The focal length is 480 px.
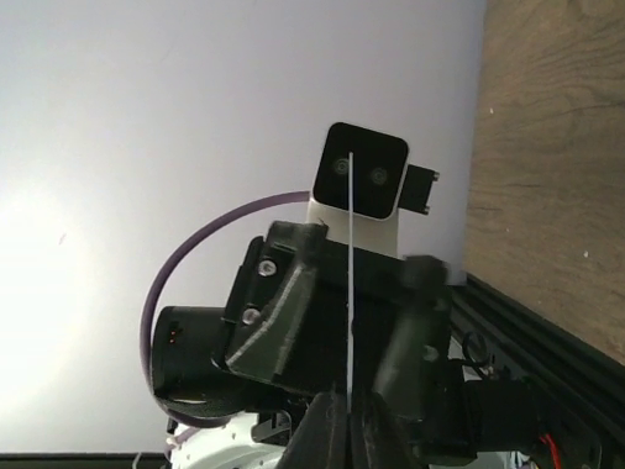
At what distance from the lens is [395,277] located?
0.213m

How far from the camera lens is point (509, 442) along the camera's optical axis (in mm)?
399

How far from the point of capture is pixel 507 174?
1.708ft

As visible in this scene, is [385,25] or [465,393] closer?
[465,393]

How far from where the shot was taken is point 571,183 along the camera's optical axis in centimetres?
39.6

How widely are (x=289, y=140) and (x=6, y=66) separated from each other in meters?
0.377

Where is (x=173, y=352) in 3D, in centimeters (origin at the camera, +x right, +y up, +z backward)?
(-7.9, -6.7, -27.6)

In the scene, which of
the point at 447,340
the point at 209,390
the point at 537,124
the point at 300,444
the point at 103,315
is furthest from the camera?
the point at 103,315

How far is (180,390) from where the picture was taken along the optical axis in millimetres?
275

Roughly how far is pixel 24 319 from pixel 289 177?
42.7 centimetres

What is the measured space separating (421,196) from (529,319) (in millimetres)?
296

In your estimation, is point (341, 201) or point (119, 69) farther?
point (119, 69)

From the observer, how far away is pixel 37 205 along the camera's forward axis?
676mm

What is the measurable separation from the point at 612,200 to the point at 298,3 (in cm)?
48.5

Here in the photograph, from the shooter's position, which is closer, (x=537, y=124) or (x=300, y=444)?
(x=300, y=444)

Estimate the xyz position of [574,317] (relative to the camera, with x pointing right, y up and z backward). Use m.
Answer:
(0.216, -0.069, -0.381)

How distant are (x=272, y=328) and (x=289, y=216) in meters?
0.524

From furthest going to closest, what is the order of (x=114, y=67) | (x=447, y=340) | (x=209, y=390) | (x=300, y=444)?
(x=114, y=67)
(x=209, y=390)
(x=447, y=340)
(x=300, y=444)

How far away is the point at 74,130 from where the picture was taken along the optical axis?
26.14 inches

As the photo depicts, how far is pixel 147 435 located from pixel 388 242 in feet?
2.130

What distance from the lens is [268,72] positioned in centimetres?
66.3

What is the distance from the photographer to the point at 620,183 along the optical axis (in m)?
0.334

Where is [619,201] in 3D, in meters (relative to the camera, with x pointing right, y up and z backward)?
(0.222, 0.024, -0.334)
